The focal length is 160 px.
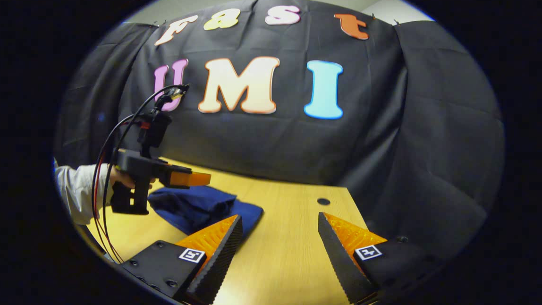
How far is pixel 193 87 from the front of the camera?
60.5 cm

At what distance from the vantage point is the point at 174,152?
0.77 meters

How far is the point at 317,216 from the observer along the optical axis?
1.506ft

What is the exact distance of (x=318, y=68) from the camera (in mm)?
527

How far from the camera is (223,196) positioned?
0.49 metres

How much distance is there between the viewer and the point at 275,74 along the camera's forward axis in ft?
1.87

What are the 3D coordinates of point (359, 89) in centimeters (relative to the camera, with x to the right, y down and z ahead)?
(37.3, -30.5, 51.3)

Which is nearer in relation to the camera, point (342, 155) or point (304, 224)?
point (304, 224)

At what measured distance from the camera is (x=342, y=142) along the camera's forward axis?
23.39 inches

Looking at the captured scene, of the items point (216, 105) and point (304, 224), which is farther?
point (216, 105)

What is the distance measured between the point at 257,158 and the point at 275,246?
1.450ft

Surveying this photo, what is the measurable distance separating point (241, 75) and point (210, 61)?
20.4 cm

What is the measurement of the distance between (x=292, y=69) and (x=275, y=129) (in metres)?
0.31

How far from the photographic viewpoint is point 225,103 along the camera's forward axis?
0.62 m

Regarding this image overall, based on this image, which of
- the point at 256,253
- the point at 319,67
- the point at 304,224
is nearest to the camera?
the point at 256,253

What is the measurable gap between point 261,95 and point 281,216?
0.54m

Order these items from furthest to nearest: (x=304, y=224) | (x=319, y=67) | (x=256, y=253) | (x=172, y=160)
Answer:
(x=172, y=160) → (x=319, y=67) → (x=304, y=224) → (x=256, y=253)

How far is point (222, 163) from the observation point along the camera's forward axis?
73.4 cm

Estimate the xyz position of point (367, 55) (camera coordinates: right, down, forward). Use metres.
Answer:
(0.440, -0.519, 0.453)

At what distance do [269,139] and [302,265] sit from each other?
0.54 metres

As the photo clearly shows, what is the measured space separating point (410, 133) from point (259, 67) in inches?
30.96

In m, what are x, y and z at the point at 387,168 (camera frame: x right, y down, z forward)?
(0.597, 0.094, 0.606)

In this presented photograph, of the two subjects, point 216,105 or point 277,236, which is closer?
point 277,236
